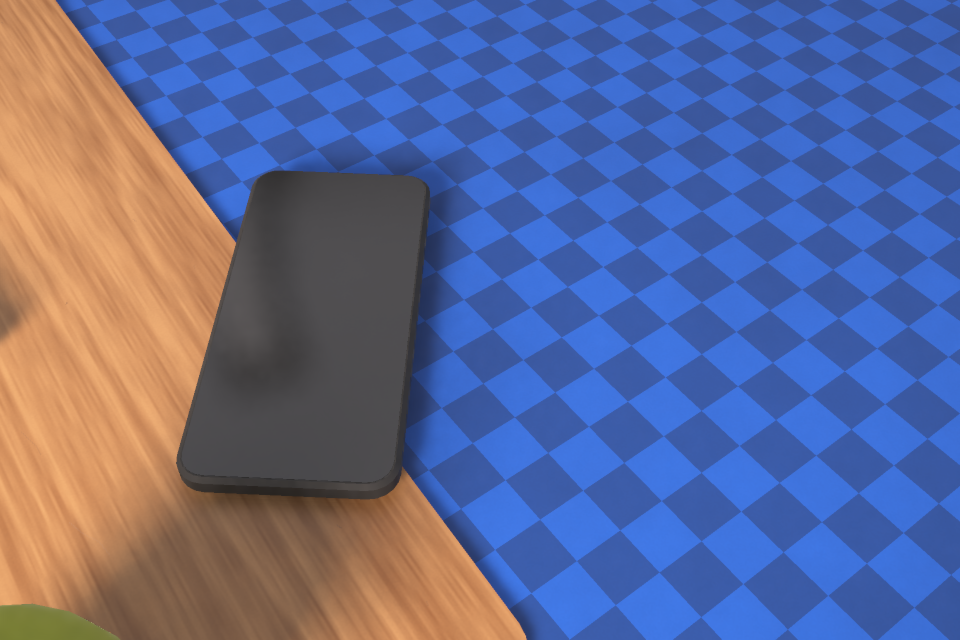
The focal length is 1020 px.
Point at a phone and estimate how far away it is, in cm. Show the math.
Pixel: (312, 341)
Edges: (214, 323), (414, 345)
Size in the image = √((414 − 214)² + (345 − 323)²) = 201 px
True size ≈ 7.0 cm
Distance from the camera = focal length × true size ÷ size in the image = 1020 × 7.0 ÷ 201 = 35.5 cm
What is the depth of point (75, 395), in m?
0.341
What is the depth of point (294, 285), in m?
0.364
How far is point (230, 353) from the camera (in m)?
0.344
